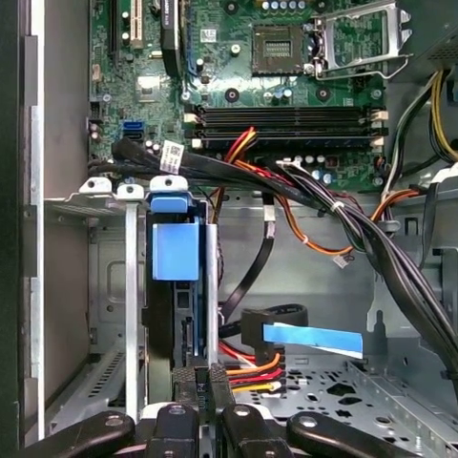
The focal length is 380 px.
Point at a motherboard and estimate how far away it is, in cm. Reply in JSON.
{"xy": [191, 73], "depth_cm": 30.9}
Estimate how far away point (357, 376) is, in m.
0.29
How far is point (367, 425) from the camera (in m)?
0.22
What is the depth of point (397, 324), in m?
0.26
